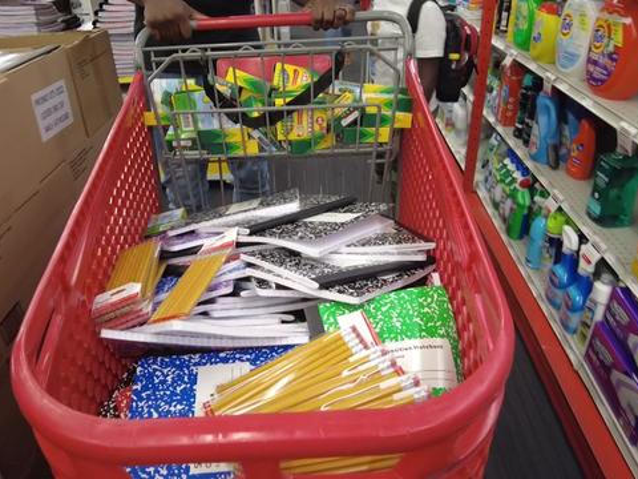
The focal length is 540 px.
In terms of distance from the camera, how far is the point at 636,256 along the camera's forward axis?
1.52 meters

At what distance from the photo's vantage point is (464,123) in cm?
345

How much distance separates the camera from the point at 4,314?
114 centimetres

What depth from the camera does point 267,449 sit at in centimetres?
48

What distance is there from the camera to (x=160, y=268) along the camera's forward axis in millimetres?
1133

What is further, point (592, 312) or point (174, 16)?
point (592, 312)

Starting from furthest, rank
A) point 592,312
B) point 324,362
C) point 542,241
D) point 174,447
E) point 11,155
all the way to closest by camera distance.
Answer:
point 542,241 > point 592,312 > point 11,155 > point 324,362 > point 174,447

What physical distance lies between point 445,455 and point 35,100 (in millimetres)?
1237

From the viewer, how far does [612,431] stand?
1.49 metres

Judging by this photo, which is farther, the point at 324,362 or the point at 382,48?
the point at 382,48

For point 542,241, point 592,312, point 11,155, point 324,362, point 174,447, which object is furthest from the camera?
point 542,241

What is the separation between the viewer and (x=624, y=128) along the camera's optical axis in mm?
1474

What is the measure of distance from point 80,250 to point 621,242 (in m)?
1.48

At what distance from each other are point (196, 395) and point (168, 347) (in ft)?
0.46

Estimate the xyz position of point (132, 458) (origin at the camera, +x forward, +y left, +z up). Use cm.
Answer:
(48, 17, -20)

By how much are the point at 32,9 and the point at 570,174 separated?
3014mm

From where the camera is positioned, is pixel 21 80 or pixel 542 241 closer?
pixel 21 80

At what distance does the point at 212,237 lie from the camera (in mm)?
1175

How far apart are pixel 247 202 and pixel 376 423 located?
3.03ft

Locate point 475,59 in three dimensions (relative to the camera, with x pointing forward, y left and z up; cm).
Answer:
(316, -91, 105)

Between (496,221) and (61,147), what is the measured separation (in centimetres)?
193

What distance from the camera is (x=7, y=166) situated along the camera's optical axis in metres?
1.16

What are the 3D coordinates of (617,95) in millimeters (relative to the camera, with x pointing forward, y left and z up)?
(1625, -883, 427)
